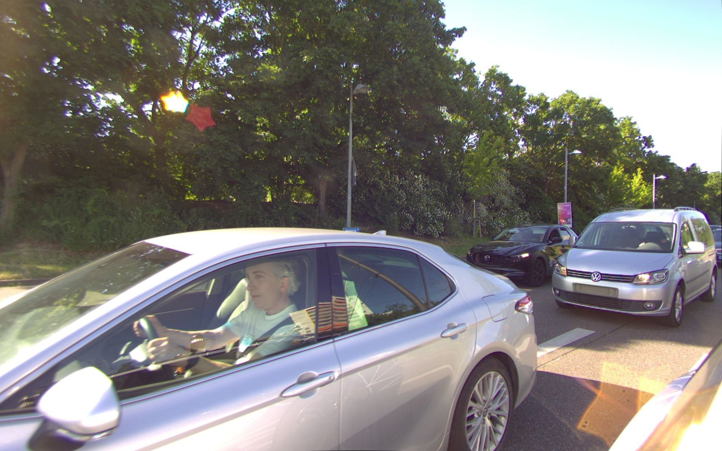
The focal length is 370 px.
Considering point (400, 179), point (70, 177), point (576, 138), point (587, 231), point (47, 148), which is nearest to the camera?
point (587, 231)

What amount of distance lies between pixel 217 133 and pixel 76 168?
654cm

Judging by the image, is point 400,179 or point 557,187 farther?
point 557,187

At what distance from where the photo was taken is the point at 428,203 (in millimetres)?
21918

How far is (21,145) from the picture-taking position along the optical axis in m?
10.5

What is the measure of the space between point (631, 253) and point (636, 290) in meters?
0.74

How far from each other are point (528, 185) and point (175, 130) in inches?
1053

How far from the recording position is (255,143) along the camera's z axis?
13062mm

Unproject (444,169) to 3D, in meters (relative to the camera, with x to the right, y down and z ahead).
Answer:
(5.67, -3.21, 23.96)

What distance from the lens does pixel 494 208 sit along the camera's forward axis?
2693 centimetres

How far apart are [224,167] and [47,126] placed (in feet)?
15.7

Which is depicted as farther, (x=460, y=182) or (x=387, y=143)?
(x=460, y=182)

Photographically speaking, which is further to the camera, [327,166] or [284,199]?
[284,199]

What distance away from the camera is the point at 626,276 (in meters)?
5.68

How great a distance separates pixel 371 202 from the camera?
19651 millimetres

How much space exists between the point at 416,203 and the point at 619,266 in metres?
14.6

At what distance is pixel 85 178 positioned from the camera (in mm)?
13381

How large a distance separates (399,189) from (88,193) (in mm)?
14445

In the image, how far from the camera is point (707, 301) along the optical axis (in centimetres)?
737

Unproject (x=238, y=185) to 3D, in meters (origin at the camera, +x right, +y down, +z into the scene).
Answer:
(-4.19, -1.22, 13.34)

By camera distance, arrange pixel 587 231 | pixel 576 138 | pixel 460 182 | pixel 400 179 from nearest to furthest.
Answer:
pixel 587 231
pixel 400 179
pixel 460 182
pixel 576 138

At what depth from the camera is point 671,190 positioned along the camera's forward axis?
47957 mm

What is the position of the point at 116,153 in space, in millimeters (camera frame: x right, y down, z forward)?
(-9878, -2704, 15400)
